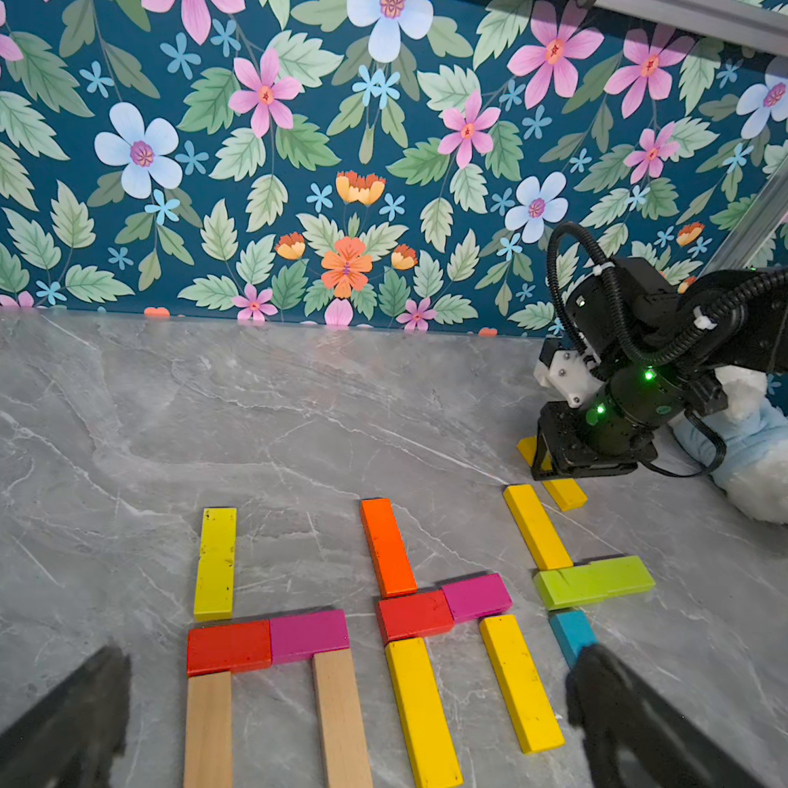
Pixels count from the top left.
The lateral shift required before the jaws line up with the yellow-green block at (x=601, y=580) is 231 mm right.
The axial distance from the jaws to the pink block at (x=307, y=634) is 181 mm.
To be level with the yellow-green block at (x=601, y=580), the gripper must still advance 256 mm.
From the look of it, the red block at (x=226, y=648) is 335 mm from the camera.
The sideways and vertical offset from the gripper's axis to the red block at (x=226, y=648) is 99 mm left and 211 mm down.
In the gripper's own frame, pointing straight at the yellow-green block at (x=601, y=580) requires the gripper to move down.
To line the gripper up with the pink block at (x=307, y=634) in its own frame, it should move 41 mm left and 219 mm down.
